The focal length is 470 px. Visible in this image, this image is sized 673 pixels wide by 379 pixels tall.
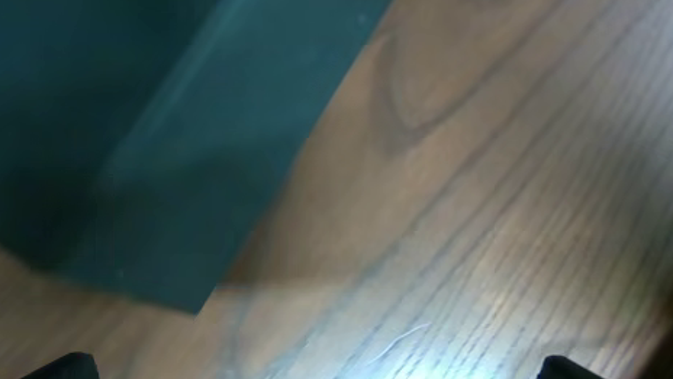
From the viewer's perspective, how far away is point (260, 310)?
212 millimetres

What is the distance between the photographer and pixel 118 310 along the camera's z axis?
0.20 metres

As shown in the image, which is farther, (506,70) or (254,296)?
(506,70)

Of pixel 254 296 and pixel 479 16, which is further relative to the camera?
pixel 479 16

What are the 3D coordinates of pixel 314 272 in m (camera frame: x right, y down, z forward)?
(-0.011, 0.039, 0.217)

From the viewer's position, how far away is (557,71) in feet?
0.81

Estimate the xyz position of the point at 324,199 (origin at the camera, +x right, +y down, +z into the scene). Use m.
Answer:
(-0.006, 0.005, 0.223)

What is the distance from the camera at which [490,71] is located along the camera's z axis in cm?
24.4

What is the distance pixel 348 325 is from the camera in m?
0.21

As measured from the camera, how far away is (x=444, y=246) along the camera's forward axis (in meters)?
0.23

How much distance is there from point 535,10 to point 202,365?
24.0 centimetres

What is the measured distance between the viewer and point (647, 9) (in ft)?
0.85

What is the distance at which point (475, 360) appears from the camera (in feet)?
0.72

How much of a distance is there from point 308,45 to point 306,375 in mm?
156

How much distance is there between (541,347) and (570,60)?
0.14m

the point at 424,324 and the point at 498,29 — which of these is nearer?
the point at 424,324

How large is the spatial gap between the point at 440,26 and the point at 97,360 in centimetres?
22.8

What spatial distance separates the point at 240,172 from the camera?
0.721ft

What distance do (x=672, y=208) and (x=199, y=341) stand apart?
0.786 ft

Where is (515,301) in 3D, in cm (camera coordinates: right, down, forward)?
(8.5, 5.3, 22.5)
